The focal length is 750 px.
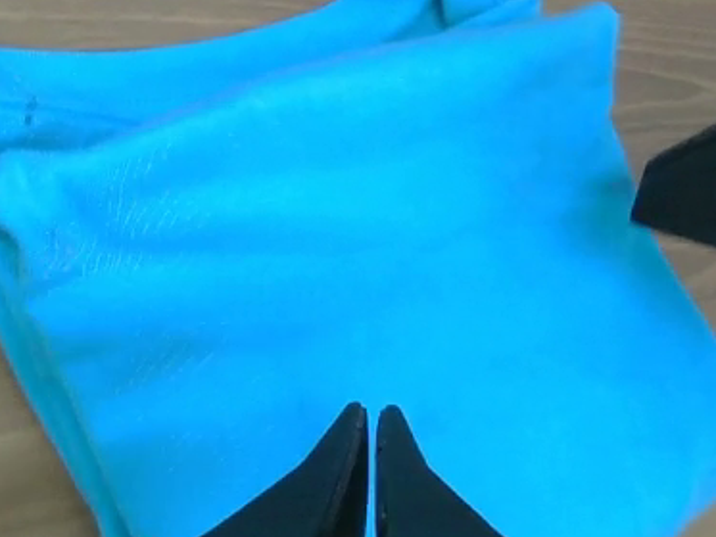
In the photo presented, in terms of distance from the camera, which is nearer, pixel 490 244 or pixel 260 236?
pixel 260 236

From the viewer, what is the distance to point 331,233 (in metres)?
0.208

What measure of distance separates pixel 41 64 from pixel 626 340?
0.185m

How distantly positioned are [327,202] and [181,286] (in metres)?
0.045

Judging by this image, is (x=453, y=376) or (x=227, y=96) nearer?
(x=227, y=96)

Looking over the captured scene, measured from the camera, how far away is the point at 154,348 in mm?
191

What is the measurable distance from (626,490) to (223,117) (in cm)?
15.5

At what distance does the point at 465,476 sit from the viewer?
208mm

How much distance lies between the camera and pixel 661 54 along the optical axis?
0.311m

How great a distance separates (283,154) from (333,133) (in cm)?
1.5

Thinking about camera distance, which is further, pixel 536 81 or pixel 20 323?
pixel 536 81

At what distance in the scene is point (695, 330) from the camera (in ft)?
0.779

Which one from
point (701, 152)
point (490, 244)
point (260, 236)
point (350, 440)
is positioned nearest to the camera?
point (350, 440)

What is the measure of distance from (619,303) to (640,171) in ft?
0.283

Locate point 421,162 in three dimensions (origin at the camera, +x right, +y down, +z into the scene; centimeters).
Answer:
(1.8, -3.0, 21.8)

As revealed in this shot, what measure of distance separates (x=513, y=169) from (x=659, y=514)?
114 millimetres

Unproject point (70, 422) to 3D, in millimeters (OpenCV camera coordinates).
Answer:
(-72, 39, 190)

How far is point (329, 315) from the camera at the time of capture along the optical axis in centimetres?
20.9

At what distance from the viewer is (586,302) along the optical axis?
9.19 inches

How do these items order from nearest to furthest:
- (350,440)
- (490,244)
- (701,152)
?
(350,440) → (701,152) → (490,244)

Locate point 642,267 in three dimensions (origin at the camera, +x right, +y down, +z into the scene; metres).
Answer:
(0.093, 0.000, 0.241)

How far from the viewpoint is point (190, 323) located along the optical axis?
0.194 m

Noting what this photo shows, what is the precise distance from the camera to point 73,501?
19.9 centimetres
